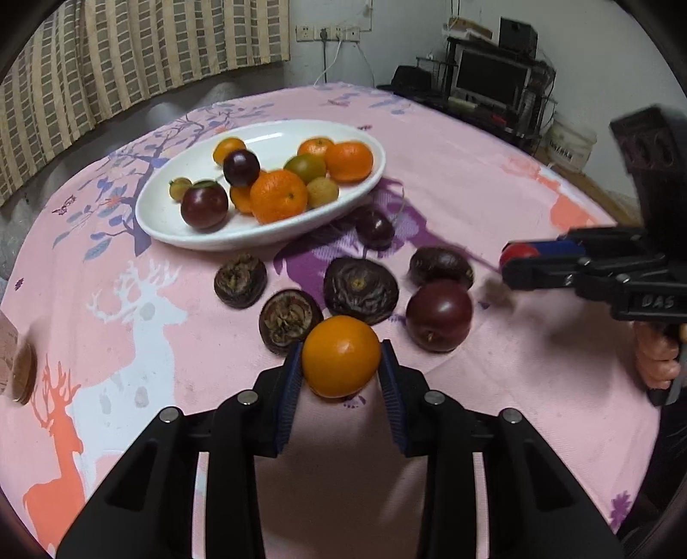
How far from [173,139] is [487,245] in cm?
54.0

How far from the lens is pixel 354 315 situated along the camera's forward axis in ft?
0.477

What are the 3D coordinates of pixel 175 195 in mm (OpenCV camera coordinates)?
(-171, -91, 225)

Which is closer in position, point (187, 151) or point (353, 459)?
point (353, 459)

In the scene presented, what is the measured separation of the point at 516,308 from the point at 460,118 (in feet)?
3.488

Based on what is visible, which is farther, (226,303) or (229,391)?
(226,303)

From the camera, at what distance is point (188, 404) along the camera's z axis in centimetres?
12.0

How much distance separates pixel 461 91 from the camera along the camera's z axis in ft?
3.674

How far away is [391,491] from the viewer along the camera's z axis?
94mm

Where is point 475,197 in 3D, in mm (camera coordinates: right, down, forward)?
(147, -92, 248)

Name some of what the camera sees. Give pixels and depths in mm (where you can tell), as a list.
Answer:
- monitor (493, 81): 919 mm
- dark purple plum (439, 315): 124 mm
- tomato (518, 251): 128 mm
- white oval plate (180, 232)
- small orange fruit (341, 357): 101 mm

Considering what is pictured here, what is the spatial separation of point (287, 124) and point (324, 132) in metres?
0.057

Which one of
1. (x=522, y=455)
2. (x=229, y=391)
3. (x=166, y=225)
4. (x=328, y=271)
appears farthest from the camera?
(x=166, y=225)

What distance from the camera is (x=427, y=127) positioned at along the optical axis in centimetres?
37.3

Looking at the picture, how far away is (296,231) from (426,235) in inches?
4.21

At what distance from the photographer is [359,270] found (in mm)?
156

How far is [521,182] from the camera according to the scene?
0.902 feet

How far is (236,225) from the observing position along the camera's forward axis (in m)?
0.205
